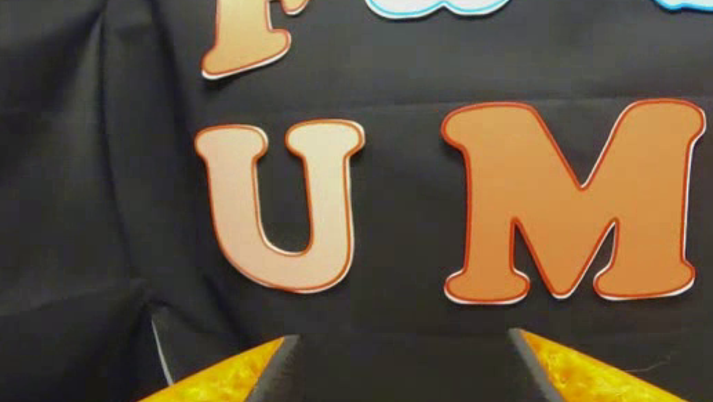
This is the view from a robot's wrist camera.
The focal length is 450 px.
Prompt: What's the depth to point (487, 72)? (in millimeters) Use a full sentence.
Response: The distance from the camera to point (487, 72) is 561 mm.

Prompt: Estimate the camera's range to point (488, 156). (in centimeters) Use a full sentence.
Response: The depth of point (488, 156) is 56.3 cm.

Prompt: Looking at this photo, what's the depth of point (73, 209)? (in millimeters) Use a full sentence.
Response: The z-distance from the camera to point (73, 209) is 765 mm.

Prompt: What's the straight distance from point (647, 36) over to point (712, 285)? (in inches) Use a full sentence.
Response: As the crow flies, point (647, 36) to point (712, 285) is 16.6 in.

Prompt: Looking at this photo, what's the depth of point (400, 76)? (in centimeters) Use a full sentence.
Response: From the viewpoint of this photo, point (400, 76) is 60.9 cm away.

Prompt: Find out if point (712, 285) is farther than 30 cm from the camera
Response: Yes.

